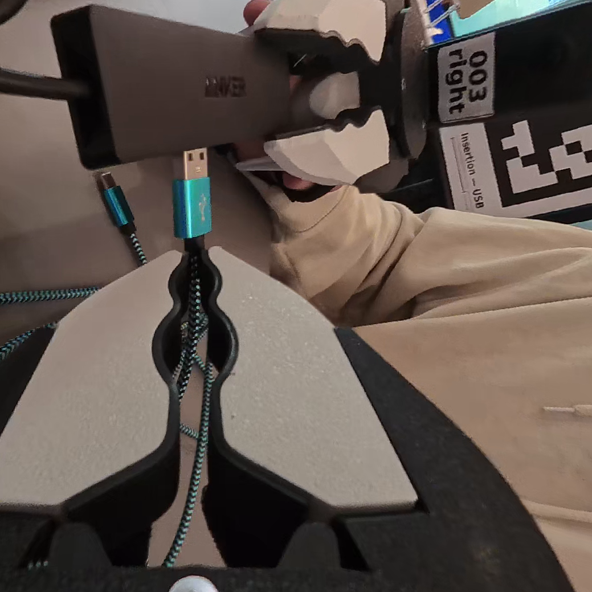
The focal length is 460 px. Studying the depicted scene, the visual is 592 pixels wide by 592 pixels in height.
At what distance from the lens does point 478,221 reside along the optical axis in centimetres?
50.5

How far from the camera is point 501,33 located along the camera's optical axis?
24.4 cm

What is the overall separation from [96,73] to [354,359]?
0.253 ft

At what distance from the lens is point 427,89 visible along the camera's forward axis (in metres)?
0.276

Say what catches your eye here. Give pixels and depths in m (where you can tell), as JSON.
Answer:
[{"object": "teal plug", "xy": [190, 200], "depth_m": 0.124}, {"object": "hub", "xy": [174, 90], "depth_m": 0.108}, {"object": "teal braided cable", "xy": [192, 335]}]

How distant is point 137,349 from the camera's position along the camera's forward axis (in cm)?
8.5

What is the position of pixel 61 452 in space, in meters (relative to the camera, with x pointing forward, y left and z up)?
(0.064, 0.036, -0.024)

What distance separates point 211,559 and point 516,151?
0.800m

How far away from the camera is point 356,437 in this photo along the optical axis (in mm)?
76

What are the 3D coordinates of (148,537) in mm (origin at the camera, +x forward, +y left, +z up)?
(180, 62, -98)

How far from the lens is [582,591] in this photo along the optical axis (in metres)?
0.340

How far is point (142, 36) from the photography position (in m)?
0.096

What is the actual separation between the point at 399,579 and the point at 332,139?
0.152m

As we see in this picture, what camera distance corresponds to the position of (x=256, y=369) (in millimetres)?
85
